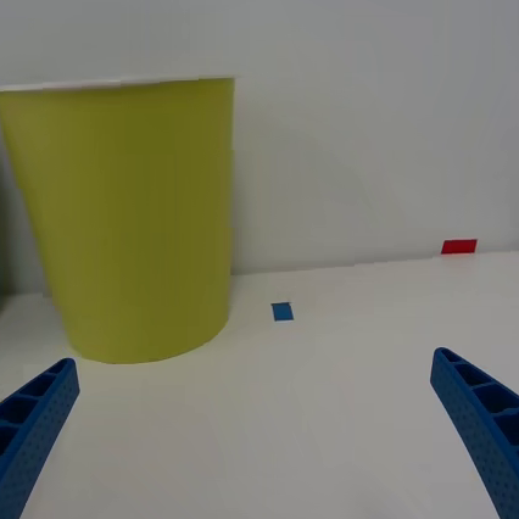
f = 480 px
In the real world, how wide is the yellow-green bin in centimeters?
16 centimetres
Camera-to-yellow-green bin range in centimeters?
36 centimetres
